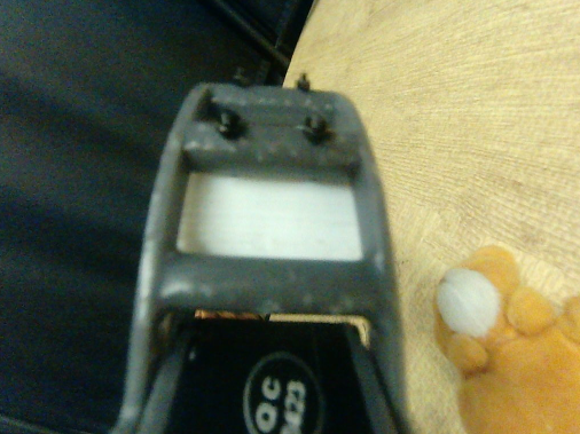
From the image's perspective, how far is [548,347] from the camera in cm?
13.0

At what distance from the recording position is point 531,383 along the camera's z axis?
0.131m

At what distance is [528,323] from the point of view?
137mm

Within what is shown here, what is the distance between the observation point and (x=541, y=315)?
135 millimetres

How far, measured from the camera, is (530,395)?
0.130 m

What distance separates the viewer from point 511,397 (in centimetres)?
13.4

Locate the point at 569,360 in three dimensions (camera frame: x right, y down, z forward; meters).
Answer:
(0.085, 0.043, 0.124)

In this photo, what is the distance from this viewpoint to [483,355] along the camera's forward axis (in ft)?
0.481

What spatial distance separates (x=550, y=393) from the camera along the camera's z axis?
126 mm

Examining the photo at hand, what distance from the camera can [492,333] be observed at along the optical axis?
0.146 metres
